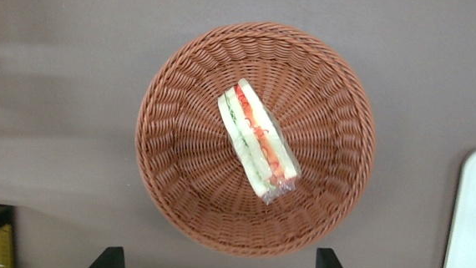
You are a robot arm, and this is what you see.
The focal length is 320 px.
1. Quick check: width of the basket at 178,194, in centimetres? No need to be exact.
29 centimetres.
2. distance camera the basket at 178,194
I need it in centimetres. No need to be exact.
44 centimetres.
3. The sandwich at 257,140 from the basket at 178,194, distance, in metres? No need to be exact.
0.15 metres.
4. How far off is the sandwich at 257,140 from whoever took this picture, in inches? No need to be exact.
14 inches.
